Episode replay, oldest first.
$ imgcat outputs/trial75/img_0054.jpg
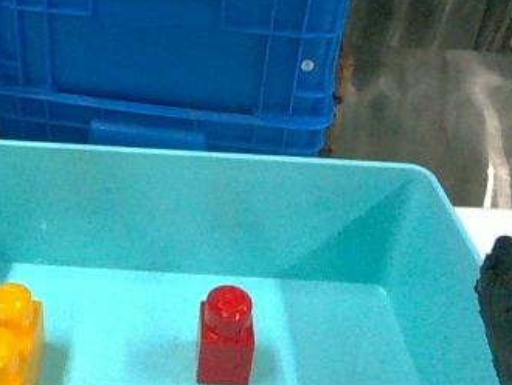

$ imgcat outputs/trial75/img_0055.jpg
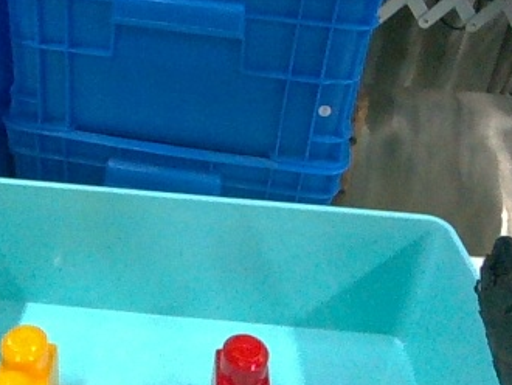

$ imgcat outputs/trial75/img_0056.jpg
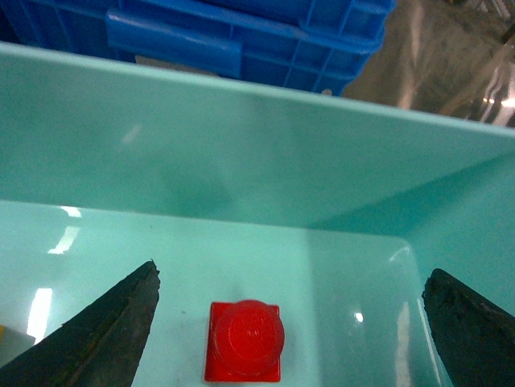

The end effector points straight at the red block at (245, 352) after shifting 15 millimetres left and 32 millimetres down.
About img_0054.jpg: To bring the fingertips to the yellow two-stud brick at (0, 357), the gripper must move 92 millimetres left, 190 millimetres down and 127 millimetres forward.
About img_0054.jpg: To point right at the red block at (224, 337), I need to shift 21 millimetres right and 216 millimetres down.
